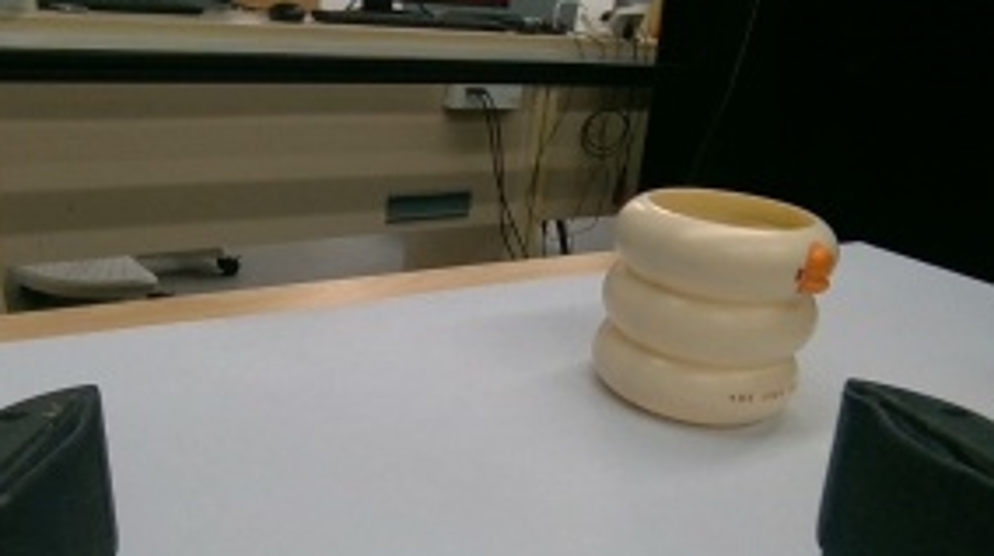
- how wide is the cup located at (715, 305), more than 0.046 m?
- Yes.
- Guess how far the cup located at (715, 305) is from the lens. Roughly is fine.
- ~14 in.
